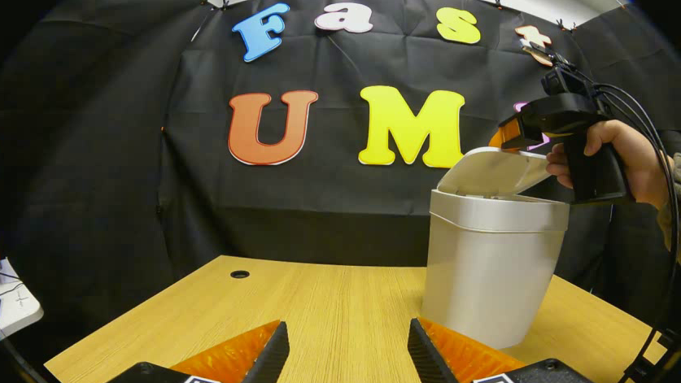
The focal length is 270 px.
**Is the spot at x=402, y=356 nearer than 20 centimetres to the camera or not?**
No.

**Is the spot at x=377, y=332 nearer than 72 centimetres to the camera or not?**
Yes.

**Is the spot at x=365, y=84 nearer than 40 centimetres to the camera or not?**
No.

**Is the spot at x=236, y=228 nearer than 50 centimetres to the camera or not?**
No.

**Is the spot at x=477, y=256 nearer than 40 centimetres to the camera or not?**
Yes.

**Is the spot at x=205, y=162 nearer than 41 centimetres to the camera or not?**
No.

